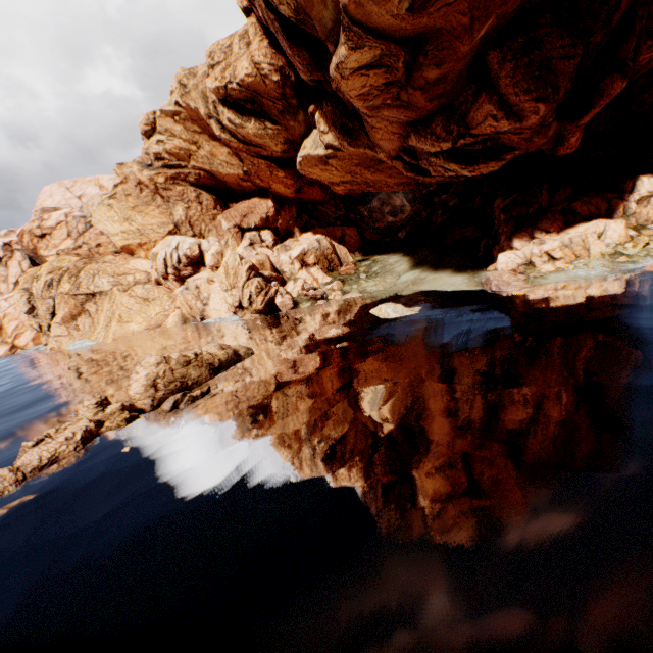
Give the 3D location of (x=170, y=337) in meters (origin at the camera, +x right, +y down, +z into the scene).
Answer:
(-19.75, 1.36, 41.44)

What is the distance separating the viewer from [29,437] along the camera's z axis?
63.4 feet

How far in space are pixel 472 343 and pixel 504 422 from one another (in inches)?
309

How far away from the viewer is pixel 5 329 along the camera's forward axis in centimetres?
6256

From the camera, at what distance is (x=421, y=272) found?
129ft

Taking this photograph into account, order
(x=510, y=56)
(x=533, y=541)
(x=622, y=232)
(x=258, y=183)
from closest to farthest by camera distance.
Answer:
(x=533, y=541)
(x=510, y=56)
(x=622, y=232)
(x=258, y=183)

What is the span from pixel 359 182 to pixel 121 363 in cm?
3468

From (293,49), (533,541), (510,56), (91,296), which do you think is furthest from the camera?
(91,296)

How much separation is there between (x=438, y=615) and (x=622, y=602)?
10.4 feet

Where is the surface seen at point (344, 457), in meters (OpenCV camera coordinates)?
(0.61, 4.47, 11.13)

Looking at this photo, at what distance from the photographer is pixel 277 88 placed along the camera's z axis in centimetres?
3406

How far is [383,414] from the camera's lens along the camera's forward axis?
1320 centimetres

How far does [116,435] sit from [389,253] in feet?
141

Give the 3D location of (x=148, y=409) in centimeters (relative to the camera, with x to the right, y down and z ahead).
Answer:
(-1029, 481, 1888)

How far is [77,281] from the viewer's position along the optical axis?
186 ft

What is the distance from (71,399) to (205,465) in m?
19.1

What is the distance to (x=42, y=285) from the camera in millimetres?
55906

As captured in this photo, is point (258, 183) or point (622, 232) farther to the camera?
point (258, 183)

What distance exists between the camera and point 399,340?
2136 cm

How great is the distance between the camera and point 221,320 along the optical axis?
1757 inches

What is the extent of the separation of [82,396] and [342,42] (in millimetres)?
30482

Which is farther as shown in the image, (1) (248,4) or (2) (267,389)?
(1) (248,4)

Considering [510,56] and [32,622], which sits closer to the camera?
[32,622]
